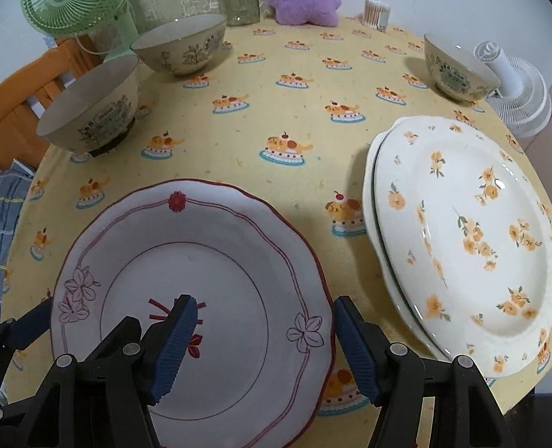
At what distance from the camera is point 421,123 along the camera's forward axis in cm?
16.0

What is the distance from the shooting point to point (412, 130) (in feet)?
0.509

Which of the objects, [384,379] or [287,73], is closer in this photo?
[384,379]

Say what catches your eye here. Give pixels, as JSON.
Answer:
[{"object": "cotton-swab box", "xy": [376, 12]}, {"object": "white fan", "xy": [518, 90]}]

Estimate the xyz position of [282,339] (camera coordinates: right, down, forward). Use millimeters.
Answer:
(4, 59, 118)

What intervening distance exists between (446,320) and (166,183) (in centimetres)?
17.9

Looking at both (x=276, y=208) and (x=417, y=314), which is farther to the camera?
(x=276, y=208)

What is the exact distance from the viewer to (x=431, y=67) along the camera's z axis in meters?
0.233

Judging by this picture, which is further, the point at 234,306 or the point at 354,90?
the point at 354,90

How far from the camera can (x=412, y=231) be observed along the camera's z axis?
12.0 centimetres

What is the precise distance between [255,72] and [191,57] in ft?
0.263

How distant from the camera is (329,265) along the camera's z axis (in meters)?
0.154

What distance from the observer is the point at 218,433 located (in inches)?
3.63

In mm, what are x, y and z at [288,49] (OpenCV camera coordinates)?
(21, -256, 295)

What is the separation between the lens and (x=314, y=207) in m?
0.173

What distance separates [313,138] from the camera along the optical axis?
204 mm

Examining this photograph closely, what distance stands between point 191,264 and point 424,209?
0.161 meters

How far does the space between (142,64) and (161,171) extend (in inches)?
11.07
